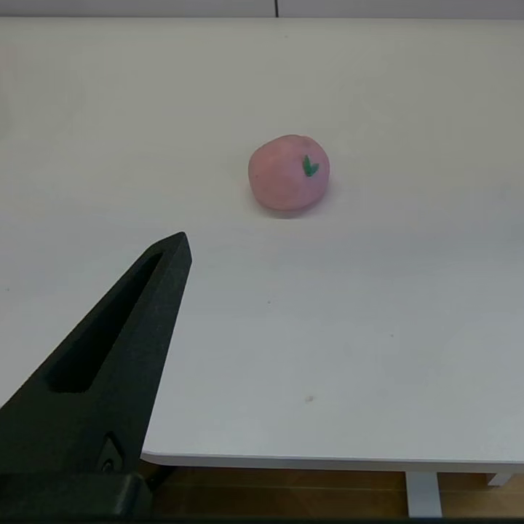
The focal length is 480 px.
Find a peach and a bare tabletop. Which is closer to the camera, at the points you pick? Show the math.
Peach: at (289, 173), depth ≈ 33.6 cm
Bare tabletop: at (367, 350), depth ≈ 28.3 cm
Depths: 28.3 < 33.6
Closer: bare tabletop
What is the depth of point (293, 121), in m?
0.454
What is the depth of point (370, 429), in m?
0.250
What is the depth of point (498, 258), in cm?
34.1
